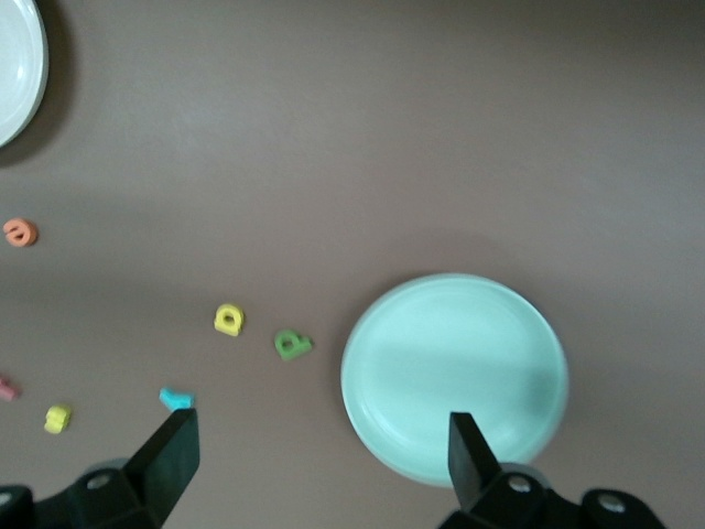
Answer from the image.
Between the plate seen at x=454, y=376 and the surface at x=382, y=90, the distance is 269 mm.
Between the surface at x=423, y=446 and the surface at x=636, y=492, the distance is 212 mm.
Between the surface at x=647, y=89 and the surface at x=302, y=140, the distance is 297 mm.
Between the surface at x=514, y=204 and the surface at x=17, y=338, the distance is 511 mm.
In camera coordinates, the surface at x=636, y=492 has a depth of 413 mm.
